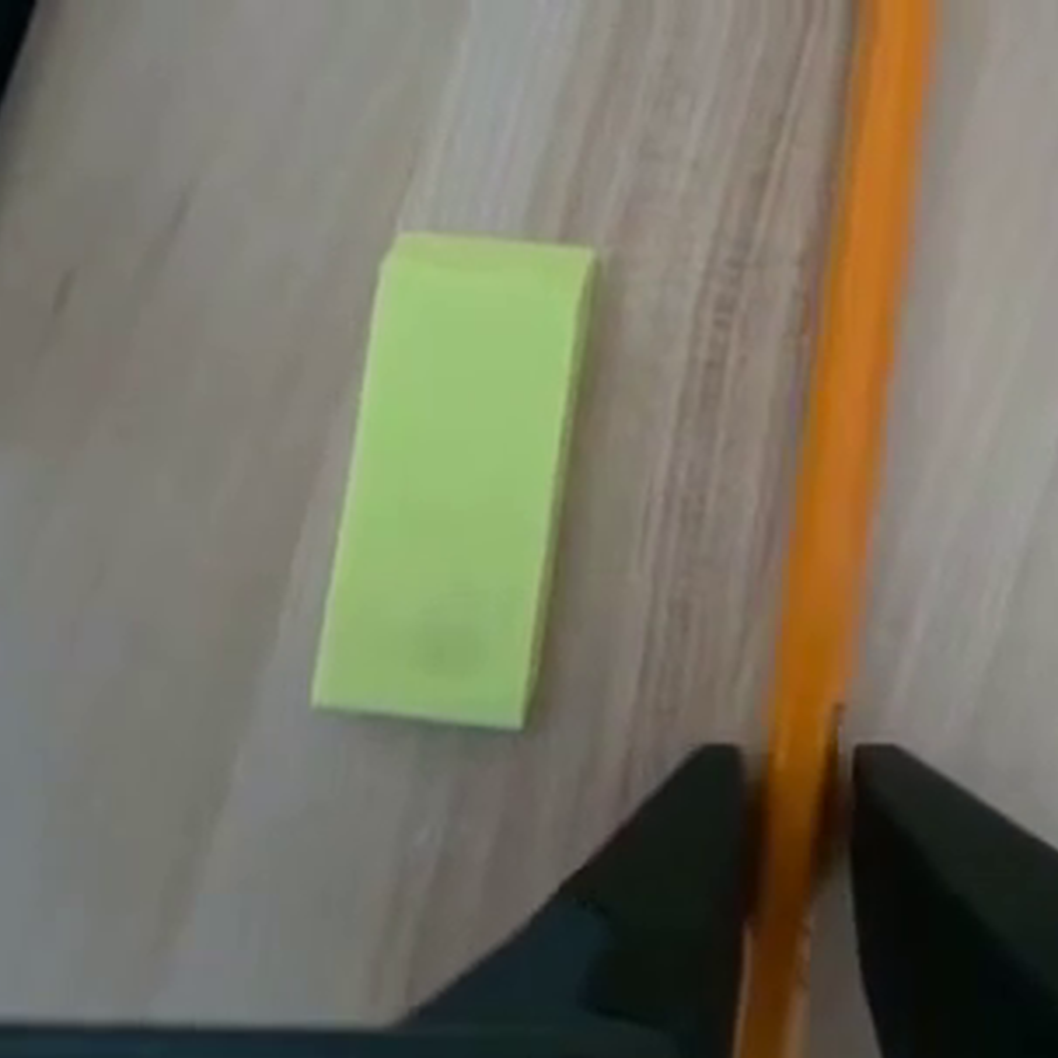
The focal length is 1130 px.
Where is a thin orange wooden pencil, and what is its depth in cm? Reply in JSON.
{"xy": [846, 417], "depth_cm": 10.1}
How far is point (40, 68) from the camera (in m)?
0.112
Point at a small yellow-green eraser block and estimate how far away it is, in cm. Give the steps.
Pixel: (455, 480)
Edges: (419, 716), (488, 236)
Apparent size = √((488 - 419)² + (716 - 236)²) = 485 px
Actual size ≈ 4.4 cm
Distance = focal length × actual size / apparent size = 1130 × 4.4 / 485 = 10.3 cm
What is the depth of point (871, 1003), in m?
0.100
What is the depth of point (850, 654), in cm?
10.2
